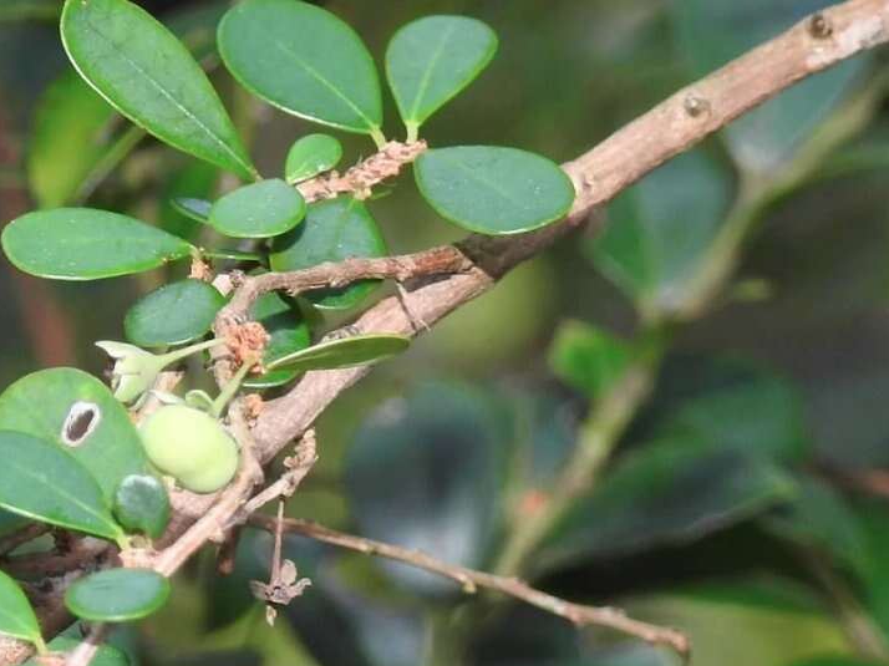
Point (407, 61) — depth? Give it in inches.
about 9.6 inches
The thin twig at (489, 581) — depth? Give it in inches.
about 9.3 inches
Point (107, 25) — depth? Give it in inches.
about 9.0 inches
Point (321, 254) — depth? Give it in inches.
about 9.2 inches
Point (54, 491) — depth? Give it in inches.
about 8.3 inches
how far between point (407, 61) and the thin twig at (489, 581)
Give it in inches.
about 1.8 inches
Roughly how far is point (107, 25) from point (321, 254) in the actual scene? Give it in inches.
about 1.0 inches
